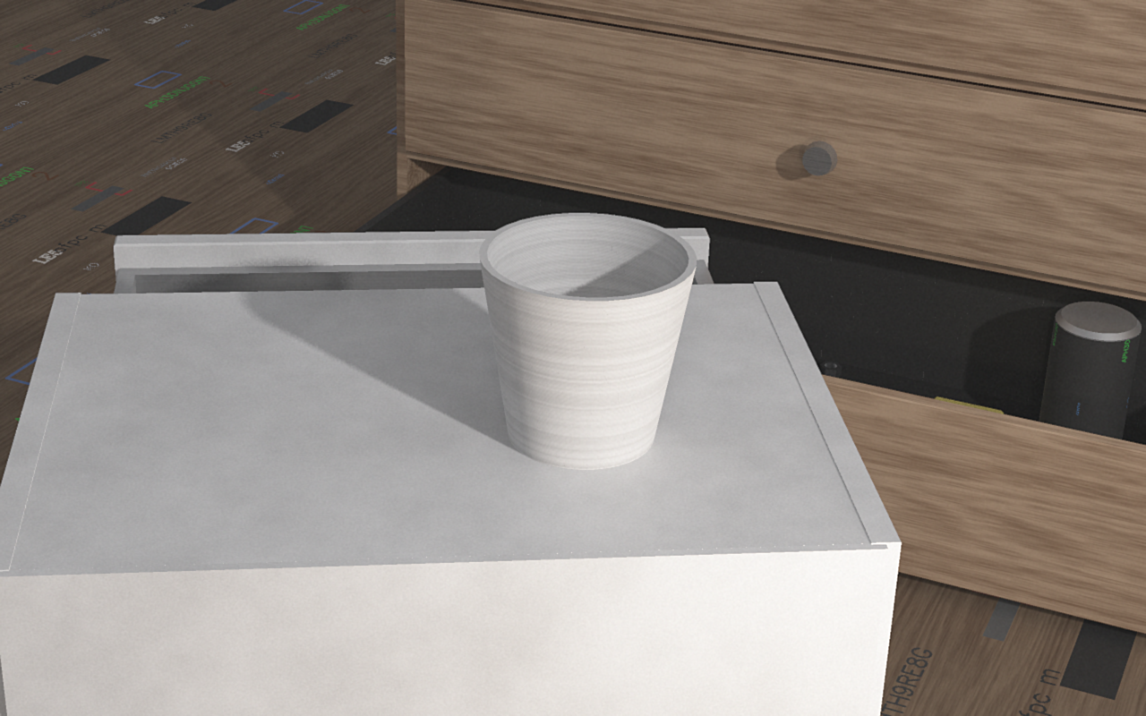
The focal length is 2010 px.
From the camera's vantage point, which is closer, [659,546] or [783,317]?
[659,546]

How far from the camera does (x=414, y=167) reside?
1.798m

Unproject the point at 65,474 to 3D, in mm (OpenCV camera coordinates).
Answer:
(-186, 43, 738)

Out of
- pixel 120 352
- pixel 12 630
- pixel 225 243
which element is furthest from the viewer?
pixel 225 243

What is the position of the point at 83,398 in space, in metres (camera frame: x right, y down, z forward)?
(-0.193, 0.016, 0.791)

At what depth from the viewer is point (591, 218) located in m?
0.779

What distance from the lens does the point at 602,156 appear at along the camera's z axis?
66.34 inches

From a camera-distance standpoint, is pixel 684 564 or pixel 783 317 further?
pixel 783 317

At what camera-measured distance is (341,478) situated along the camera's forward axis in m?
0.742

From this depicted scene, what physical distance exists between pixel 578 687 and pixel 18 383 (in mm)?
1087

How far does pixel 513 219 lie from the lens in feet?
6.005

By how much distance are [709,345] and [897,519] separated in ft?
2.051

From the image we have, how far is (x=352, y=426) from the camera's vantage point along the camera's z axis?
0.778 meters

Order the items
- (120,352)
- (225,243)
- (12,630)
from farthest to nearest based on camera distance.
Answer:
1. (225,243)
2. (120,352)
3. (12,630)

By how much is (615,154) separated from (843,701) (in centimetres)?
98.8

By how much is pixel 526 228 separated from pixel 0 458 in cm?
93.0

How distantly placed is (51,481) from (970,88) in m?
0.974

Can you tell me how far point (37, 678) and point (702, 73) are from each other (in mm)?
1024

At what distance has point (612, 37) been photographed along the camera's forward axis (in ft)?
5.369

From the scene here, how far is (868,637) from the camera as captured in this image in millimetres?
727

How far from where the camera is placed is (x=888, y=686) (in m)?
1.350

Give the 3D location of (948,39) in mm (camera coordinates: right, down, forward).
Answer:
(285, -241, 1524)

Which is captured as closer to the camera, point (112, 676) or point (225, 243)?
point (112, 676)
